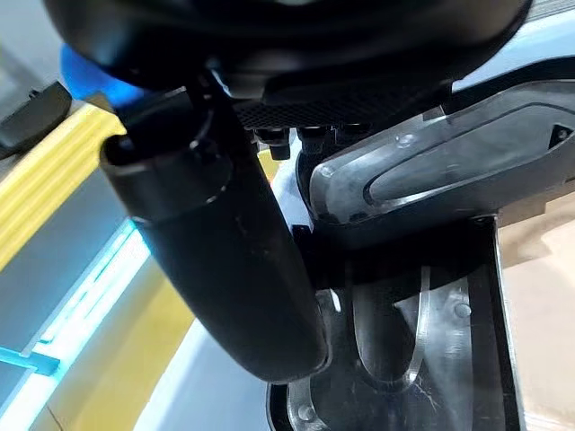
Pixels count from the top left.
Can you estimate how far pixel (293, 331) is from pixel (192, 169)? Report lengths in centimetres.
approximately 4.9 centimetres

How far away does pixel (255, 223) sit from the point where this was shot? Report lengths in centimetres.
approximately 6.0 centimetres

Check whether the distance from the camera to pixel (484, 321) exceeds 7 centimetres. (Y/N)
Y

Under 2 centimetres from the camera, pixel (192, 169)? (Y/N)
N

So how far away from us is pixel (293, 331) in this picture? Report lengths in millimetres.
approximately 73 millimetres

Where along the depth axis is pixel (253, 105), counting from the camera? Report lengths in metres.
approximately 0.063 metres

